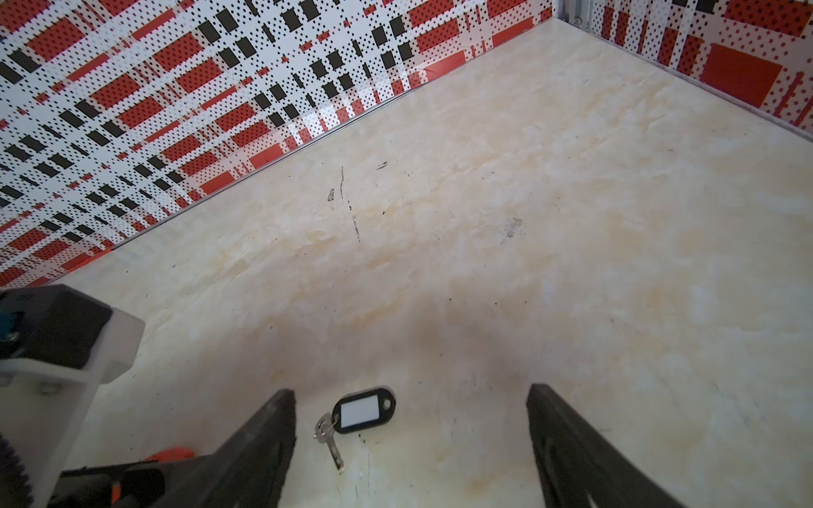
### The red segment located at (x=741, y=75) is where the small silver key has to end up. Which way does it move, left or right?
right

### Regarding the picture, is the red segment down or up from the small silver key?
up

